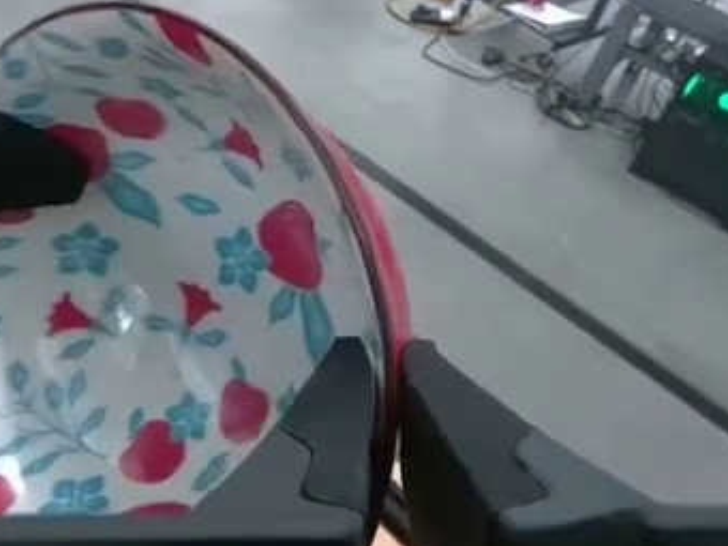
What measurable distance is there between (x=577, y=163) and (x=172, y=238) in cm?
261.3

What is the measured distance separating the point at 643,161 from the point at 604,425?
123.0 cm

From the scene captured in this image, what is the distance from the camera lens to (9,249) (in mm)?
152

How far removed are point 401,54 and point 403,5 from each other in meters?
0.470

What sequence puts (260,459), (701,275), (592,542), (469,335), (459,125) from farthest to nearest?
(459,125) > (701,275) > (469,335) > (260,459) > (592,542)

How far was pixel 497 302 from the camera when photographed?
1966 millimetres

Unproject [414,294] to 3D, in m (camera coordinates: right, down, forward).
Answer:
(0.132, 0.057, 1.909)

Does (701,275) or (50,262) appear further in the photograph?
(701,275)

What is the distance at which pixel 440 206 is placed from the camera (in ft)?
7.300

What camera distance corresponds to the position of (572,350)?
1.902 metres

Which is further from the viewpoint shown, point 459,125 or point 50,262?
point 459,125

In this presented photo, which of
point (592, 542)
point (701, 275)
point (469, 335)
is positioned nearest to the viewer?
point (592, 542)

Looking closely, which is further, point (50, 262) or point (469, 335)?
point (469, 335)

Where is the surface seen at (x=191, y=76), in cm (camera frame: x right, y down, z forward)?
(-3.2, -3.6, 12.5)

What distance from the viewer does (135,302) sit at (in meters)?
0.157

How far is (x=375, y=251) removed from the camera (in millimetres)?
100

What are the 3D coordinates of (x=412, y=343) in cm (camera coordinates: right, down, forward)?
(0.7, 1.0, 10.4)

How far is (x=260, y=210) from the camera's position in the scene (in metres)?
0.140

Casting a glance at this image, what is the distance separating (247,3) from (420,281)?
1708mm

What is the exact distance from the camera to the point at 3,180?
0.134 metres

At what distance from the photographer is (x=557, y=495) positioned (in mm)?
62

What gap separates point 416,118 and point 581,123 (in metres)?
0.704
